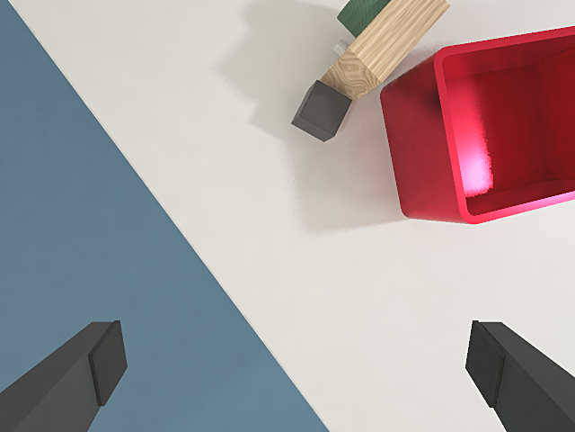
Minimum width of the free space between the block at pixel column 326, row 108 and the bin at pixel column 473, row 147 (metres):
0.04
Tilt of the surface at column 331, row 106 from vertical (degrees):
90
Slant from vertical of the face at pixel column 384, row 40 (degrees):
90
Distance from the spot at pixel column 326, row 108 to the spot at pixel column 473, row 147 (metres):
0.16
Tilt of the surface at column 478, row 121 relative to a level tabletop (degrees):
0
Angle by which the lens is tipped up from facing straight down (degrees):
11
